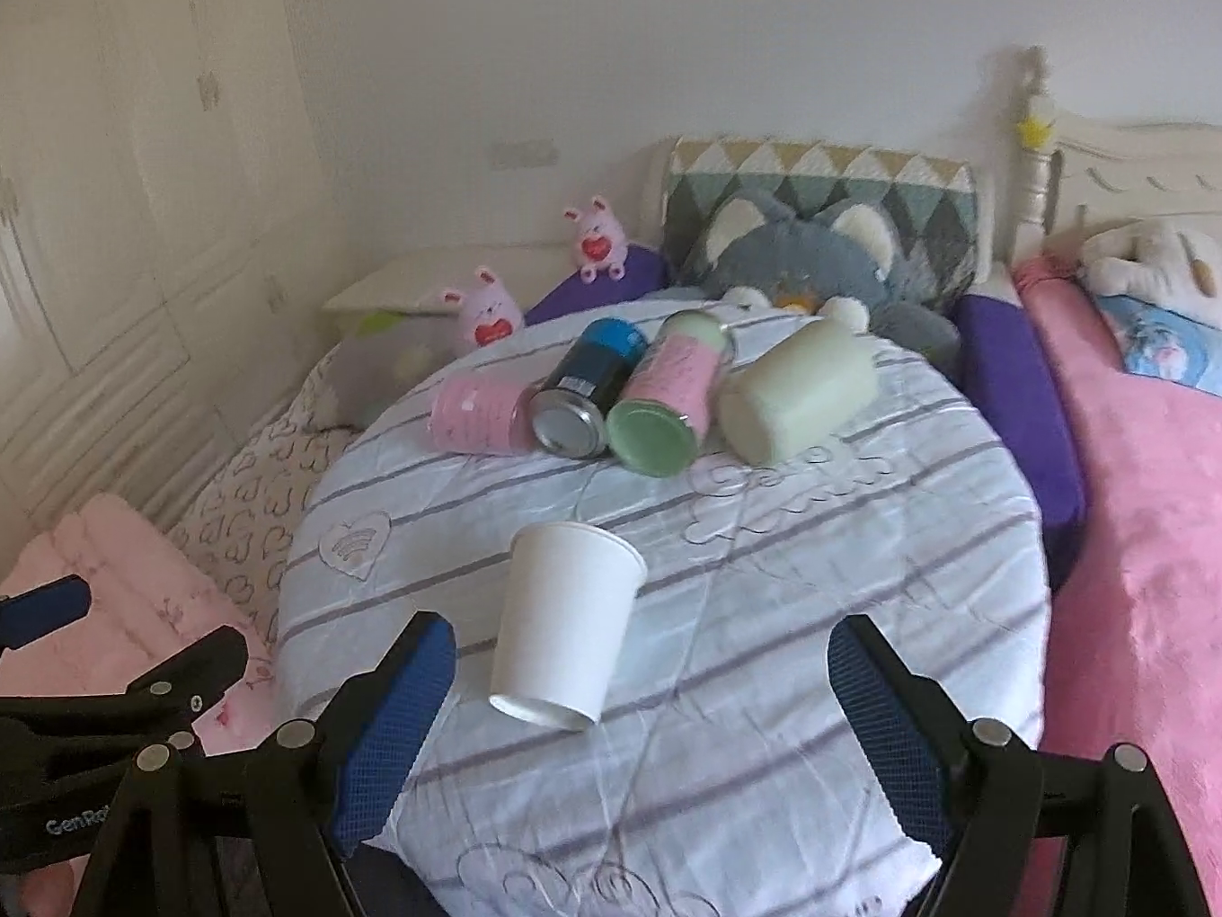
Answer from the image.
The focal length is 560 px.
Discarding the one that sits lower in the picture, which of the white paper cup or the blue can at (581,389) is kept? the blue can
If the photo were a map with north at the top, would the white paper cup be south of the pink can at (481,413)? yes
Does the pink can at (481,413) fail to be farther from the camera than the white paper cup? no
